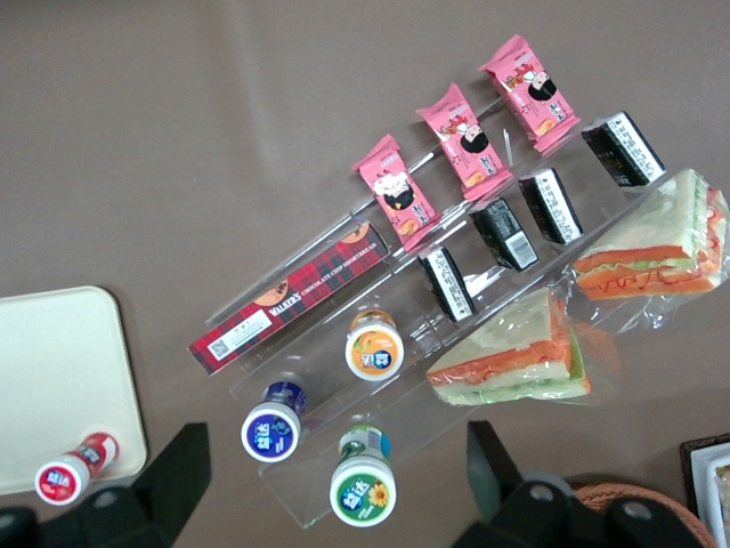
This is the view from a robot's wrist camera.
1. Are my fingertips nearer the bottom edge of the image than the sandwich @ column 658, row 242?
yes
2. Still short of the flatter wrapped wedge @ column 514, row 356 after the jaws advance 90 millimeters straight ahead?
yes
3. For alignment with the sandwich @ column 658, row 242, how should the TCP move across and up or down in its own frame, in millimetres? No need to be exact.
right 228 millimeters; up 54 millimeters
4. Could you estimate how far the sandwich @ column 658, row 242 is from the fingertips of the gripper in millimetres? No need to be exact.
300 millimeters
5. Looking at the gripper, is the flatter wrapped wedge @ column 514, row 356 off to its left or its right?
right
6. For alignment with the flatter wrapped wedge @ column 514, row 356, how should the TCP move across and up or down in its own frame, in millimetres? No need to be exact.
right 125 millimeters; down 37 millimeters
